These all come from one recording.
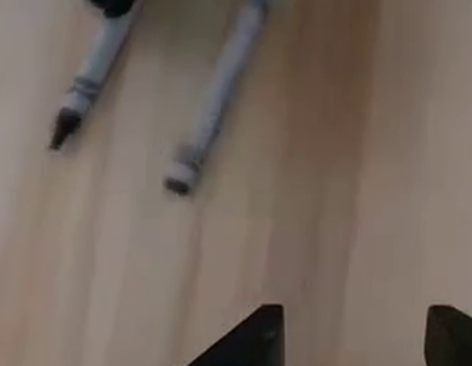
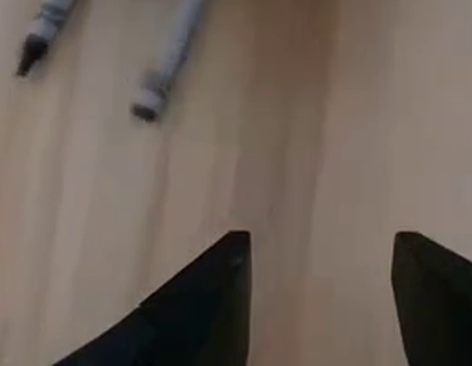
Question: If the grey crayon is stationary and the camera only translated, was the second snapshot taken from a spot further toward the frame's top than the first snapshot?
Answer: No

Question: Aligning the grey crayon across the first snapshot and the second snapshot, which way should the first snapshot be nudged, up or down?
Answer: Up

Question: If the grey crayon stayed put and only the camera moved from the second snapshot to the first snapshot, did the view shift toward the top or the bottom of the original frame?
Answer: The top

